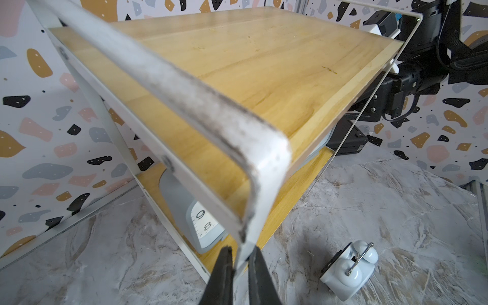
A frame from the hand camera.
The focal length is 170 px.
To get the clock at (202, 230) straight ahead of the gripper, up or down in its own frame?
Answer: The gripper should go down.
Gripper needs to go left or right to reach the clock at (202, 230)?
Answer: My answer: left.
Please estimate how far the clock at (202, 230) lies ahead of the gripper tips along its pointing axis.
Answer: 2.1 inches along the approach axis.
